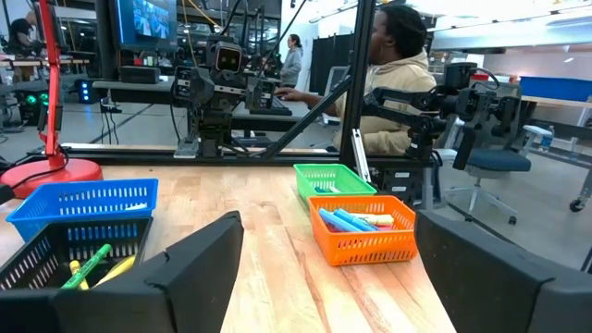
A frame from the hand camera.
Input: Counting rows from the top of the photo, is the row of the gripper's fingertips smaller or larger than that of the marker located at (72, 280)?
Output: Smaller
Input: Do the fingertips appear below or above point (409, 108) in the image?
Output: Below
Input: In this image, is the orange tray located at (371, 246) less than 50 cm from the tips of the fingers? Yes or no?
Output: Yes
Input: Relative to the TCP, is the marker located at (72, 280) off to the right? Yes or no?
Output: No
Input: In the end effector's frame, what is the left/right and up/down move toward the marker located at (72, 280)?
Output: Left by 9.7 in; down by 6.2 in
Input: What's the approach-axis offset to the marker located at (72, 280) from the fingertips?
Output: 6.0 in
